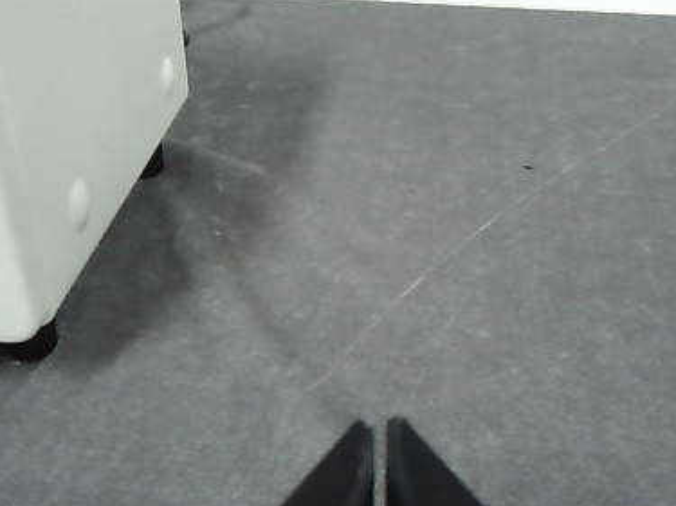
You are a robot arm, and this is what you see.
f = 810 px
**If you measured from the camera, would the point at 63,80 or the point at 666,38 be closer?**
point at 63,80

**Tell me the distance from the viewpoint to the point at 547,352. [cm]**
31.9

**Answer this for the image: the point at 220,216 closer to the camera than the point at 332,303? Reply YES or NO.**
NO.

